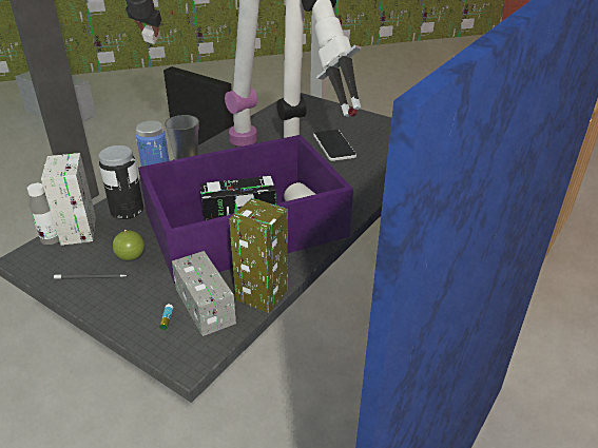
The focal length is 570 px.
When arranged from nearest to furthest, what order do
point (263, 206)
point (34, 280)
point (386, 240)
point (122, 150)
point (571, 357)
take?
point (386, 240), point (263, 206), point (34, 280), point (122, 150), point (571, 357)

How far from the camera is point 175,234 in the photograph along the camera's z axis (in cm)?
102.9

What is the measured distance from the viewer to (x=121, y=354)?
0.975 metres

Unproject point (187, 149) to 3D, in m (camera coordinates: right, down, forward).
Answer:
(-0.282, -0.188, 1.427)

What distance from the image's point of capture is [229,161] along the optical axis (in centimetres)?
128.4

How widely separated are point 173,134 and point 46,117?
4.727 ft

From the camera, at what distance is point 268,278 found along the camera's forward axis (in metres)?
0.983

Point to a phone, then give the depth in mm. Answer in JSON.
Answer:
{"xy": [334, 144], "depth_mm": 1534}

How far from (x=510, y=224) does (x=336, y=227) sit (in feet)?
1.203

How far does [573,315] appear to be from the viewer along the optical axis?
2276 millimetres

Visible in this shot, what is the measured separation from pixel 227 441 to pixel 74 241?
3.055 feet

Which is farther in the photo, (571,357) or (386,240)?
(571,357)

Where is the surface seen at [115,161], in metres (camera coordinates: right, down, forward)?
(-0.381, -0.129, 1.175)

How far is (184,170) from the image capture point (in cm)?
124.8

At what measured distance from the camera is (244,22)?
4.349 ft

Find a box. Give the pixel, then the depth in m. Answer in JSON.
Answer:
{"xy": [69, 198], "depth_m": 1.127}

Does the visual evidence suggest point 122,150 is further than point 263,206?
Yes

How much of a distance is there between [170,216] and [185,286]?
0.317 metres

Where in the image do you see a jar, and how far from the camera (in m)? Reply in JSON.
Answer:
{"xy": [151, 142], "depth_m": 1.307}

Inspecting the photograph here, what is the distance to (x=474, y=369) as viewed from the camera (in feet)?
3.873
